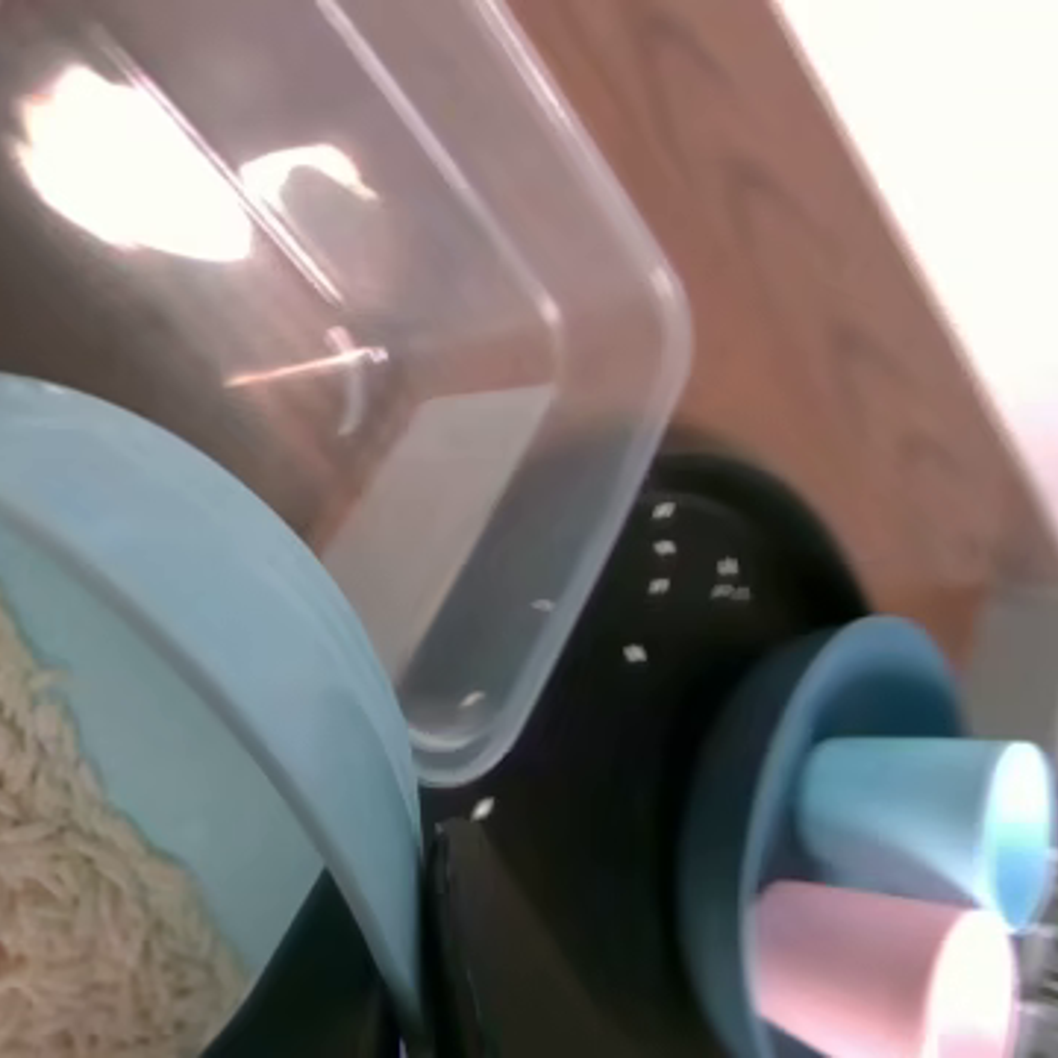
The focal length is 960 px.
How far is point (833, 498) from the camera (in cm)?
48.0
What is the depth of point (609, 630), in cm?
35.5
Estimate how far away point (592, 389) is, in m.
0.238
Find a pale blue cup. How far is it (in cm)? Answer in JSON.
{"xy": [927, 809], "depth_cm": 38.2}
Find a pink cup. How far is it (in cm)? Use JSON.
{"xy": [883, 968], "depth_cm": 34.6}
